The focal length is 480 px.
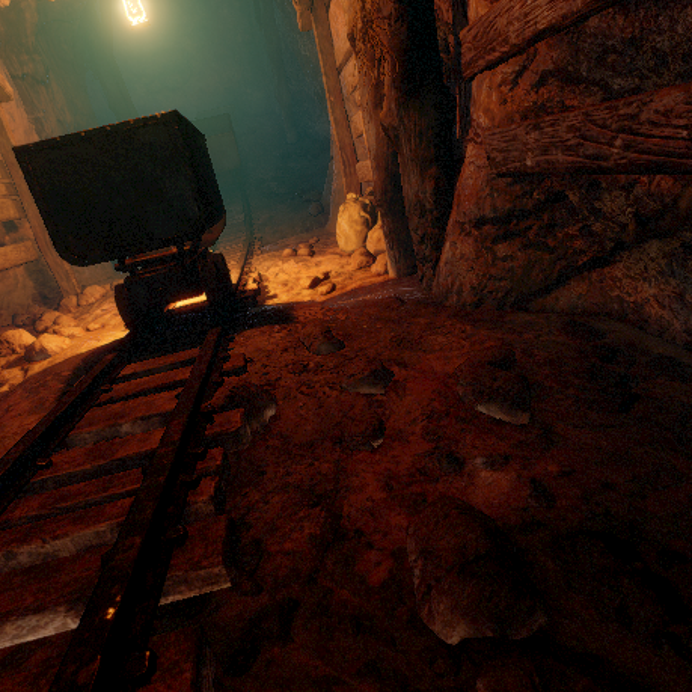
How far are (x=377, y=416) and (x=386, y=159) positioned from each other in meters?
2.83

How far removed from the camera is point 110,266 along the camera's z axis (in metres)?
8.65

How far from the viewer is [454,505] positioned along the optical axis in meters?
1.30

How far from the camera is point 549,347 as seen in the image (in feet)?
7.69

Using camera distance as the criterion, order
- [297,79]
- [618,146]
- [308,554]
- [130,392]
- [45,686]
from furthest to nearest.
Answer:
1. [297,79]
2. [130,392]
3. [618,146]
4. [308,554]
5. [45,686]

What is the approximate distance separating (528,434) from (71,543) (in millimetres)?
1658

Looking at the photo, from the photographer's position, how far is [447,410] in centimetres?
213

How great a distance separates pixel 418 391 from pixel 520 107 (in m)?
1.55

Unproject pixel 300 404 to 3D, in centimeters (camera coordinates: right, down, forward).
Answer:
(-23, 30, 239)

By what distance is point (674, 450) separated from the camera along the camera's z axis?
160 cm

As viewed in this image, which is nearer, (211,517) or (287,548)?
(211,517)

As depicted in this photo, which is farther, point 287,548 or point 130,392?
point 130,392

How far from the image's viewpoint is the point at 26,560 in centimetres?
148

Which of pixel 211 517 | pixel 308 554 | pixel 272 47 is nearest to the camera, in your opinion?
pixel 211 517

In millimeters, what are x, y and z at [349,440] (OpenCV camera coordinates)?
(12, 411, 2040)

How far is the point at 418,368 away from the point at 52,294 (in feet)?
23.2

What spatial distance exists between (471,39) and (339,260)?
3477 mm

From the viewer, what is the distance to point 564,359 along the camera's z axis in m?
2.25

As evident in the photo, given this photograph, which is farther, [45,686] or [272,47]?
[272,47]

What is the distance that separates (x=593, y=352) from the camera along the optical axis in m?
2.29

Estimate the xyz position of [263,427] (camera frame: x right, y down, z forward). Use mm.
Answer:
(-389, 386, 2225)

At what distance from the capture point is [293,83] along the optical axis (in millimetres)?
14431

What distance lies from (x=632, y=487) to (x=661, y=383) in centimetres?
71
